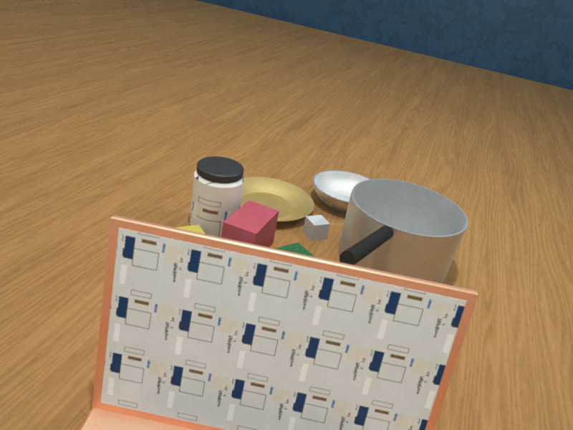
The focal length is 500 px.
point x=473, y=172 depth value: 139 cm
dist the plate @ x=278, y=197 to point x=157, y=339: 58 cm
the plate @ x=278, y=197 depth (from camera): 105 cm
the jar @ x=215, y=193 camera depth: 83 cm
camera depth of the block @ x=251, y=224: 81 cm
range to the cube @ x=316, y=227: 91 cm
range to point x=157, y=339: 50 cm
point x=185, y=407 or point x=468, y=86 in front: point x=185, y=407
